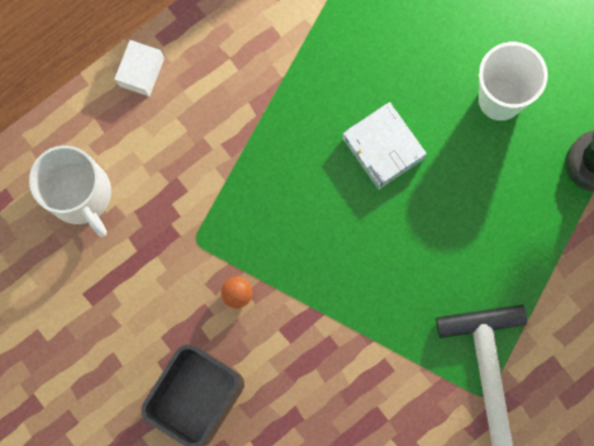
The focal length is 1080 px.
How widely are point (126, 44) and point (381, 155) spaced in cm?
37.4

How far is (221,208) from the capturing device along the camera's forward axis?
1398mm

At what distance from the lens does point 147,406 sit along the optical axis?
1287mm

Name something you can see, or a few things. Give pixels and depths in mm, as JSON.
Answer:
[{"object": "box", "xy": [384, 146], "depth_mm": 1375}, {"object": "bin", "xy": [193, 397], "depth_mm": 1353}, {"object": "mug", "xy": [70, 186], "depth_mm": 1407}]

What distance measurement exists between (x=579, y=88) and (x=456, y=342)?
14.61 inches

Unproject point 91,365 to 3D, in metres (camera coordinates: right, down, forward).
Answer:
(-0.261, 0.181, 1.368)

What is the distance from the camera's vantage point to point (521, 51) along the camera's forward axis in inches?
52.20

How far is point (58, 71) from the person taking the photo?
2122 millimetres

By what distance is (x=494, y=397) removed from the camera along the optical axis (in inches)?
51.84

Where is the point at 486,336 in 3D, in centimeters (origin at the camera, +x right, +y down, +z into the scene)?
(23.5, 14.0, 133.0)

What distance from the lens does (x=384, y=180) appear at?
1.367m

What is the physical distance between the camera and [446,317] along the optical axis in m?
1.341

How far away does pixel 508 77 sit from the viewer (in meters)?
1.401
